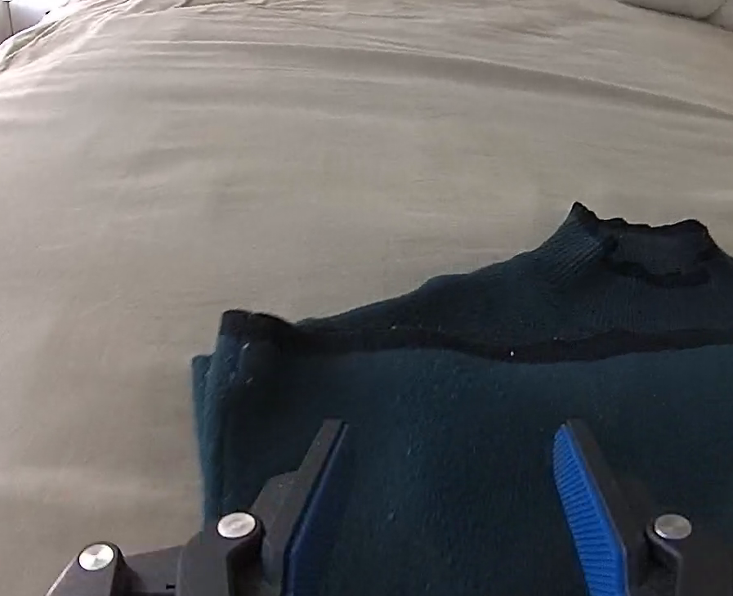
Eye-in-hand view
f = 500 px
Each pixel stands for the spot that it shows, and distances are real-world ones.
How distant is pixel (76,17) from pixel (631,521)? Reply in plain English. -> Going straight from pixel (631,521) to pixel (76,17) covers 846 millimetres.
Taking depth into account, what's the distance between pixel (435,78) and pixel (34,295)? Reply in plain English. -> Measured in 3D, the distance from pixel (435,78) to pixel (34,295) is 380 millimetres.
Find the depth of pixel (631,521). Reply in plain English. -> The distance from the camera to pixel (631,521) is 74 millimetres.
